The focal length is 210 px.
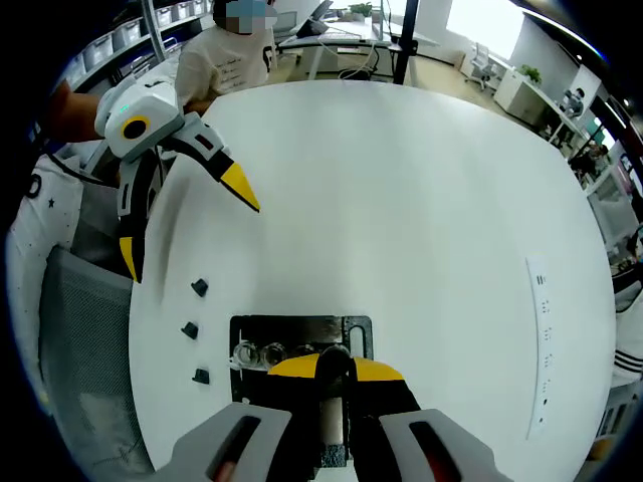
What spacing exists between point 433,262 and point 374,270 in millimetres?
70

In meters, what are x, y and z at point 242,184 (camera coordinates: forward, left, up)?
(0.164, 0.075, 0.060)

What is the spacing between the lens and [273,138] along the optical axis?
29.2 cm

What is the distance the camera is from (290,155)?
276 mm

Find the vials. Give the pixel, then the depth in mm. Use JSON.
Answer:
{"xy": [256, 353], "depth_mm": 141}

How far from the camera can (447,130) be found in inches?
12.29

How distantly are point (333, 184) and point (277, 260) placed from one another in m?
0.12

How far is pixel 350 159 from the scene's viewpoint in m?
0.27

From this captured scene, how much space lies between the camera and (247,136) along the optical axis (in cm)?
29.8

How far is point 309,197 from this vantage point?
0.813 ft

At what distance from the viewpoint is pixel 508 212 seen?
24.6 cm

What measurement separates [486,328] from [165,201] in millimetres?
478

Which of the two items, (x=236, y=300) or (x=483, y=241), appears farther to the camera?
(x=483, y=241)

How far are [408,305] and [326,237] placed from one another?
0.11 meters

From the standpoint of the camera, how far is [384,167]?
26.7cm

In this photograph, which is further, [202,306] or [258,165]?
[258,165]

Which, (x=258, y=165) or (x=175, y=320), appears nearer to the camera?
(x=175, y=320)

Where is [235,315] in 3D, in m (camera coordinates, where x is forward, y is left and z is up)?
(0.198, 0.097, -0.063)

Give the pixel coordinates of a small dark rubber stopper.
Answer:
[334, 359]
